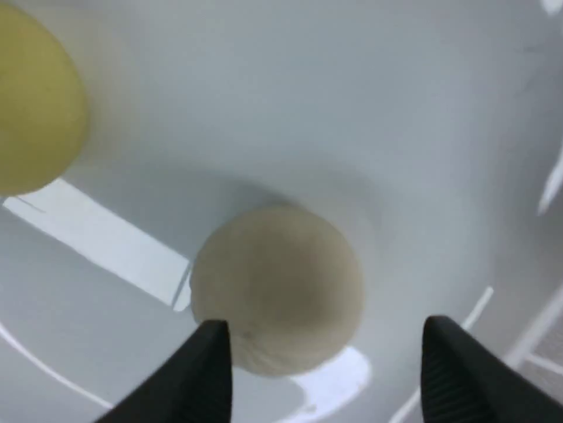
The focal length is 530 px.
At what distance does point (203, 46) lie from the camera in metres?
0.165

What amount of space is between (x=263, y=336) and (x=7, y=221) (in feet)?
0.398

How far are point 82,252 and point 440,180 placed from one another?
0.437 ft

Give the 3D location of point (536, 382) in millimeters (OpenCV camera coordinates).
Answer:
(88, 59, 180)

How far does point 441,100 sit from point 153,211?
102 millimetres

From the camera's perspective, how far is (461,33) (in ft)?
0.475

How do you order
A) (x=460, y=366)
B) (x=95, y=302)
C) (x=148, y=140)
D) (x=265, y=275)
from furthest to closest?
(x=95, y=302)
(x=148, y=140)
(x=265, y=275)
(x=460, y=366)

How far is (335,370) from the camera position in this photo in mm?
191

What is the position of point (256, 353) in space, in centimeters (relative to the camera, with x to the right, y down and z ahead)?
(-0.7, 4.1, 15.3)

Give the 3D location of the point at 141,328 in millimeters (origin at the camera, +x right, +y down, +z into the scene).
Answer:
(-54, 45, 207)

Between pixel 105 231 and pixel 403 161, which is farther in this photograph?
pixel 105 231

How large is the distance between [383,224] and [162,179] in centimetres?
7.5

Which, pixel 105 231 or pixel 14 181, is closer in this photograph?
pixel 14 181

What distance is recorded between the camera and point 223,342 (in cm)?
10.9

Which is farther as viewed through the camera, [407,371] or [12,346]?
[12,346]

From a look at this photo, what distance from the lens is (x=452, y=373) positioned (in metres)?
0.093

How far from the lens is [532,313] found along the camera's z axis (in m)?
0.173

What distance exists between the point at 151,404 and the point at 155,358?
0.134 metres

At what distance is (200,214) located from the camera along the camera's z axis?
0.183 metres

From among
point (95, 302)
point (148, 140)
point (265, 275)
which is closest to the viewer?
point (265, 275)

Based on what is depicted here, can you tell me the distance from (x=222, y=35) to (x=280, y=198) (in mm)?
53

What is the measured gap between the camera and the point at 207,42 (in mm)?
165

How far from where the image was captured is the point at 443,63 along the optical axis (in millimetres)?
149
